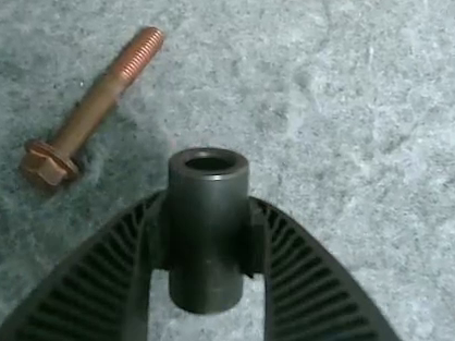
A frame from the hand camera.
(1) Is the width of the sleeve at pixel 209,180 above 0.42 inches?
A. No
B. Yes
Solution: B. Yes
(2) What's the camera's distance to the sleeve at pixel 209,180?
A. 4 inches
B. 2 inches
Solution: A. 4 inches
